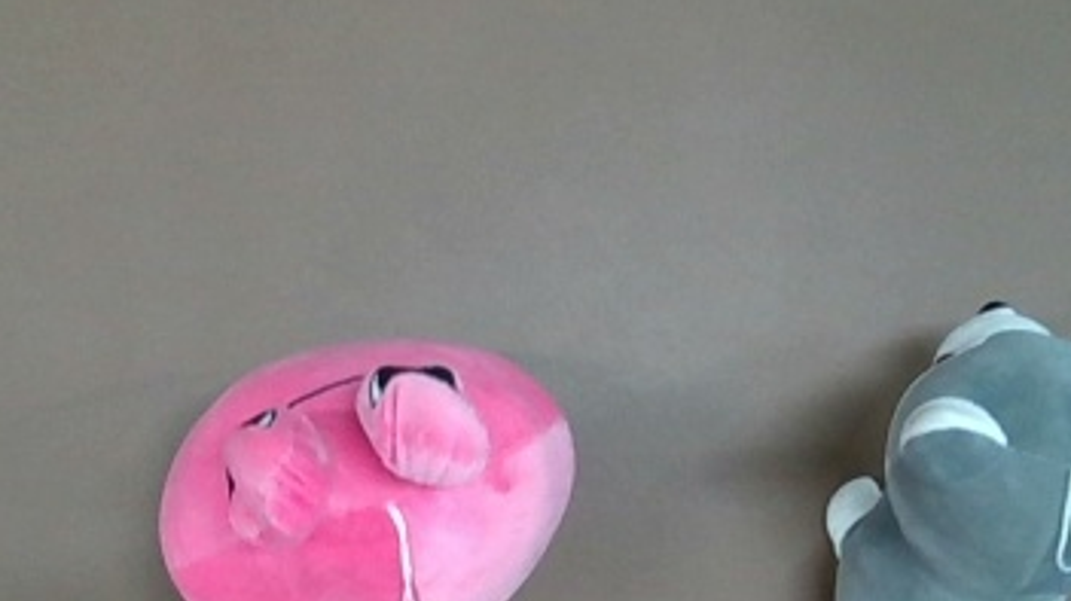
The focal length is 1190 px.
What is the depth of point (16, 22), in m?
0.610
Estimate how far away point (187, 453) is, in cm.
53.1
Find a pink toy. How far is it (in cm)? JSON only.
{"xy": [370, 489], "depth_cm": 46.1}
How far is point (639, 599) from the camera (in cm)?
62.4
